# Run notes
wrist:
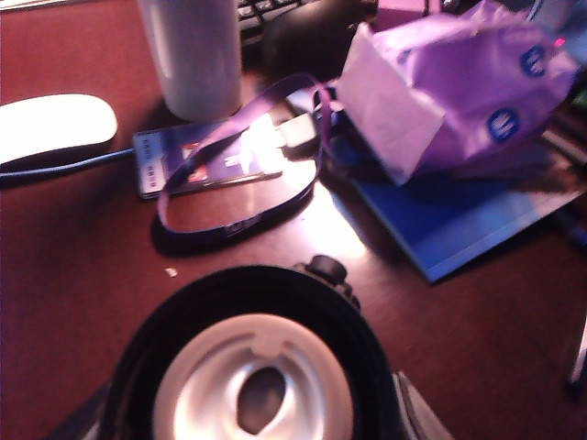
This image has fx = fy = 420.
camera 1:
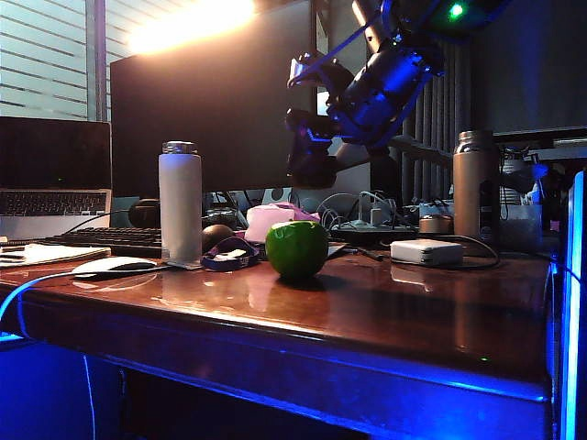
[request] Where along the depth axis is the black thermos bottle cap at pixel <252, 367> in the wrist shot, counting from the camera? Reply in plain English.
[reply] I'd say 9.3 cm.
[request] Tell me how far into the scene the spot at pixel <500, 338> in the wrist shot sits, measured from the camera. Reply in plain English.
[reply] 25.1 cm.
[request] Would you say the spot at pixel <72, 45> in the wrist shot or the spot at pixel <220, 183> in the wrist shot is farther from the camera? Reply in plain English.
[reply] The spot at pixel <72, 45> in the wrist shot sits farther back.
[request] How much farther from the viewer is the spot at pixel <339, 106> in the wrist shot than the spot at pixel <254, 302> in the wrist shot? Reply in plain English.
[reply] 24.1 cm farther.
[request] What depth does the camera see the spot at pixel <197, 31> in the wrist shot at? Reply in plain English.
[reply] That's 27.5 cm.
